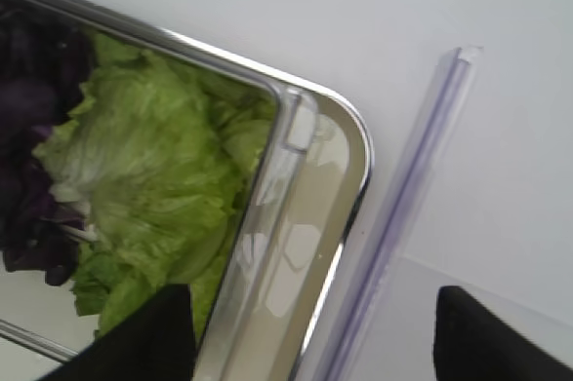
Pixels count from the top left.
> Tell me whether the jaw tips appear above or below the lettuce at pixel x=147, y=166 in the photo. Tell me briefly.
In the photo, the jaw tips are below the lettuce at pixel x=147, y=166.
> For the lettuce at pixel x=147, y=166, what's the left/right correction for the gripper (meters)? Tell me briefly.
0.068 meters to the left.
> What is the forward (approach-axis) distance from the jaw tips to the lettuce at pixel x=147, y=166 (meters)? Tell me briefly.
Approximately 0.088 meters.
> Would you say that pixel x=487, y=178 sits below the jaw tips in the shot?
No.
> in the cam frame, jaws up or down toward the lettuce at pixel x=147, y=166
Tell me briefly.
Go up.
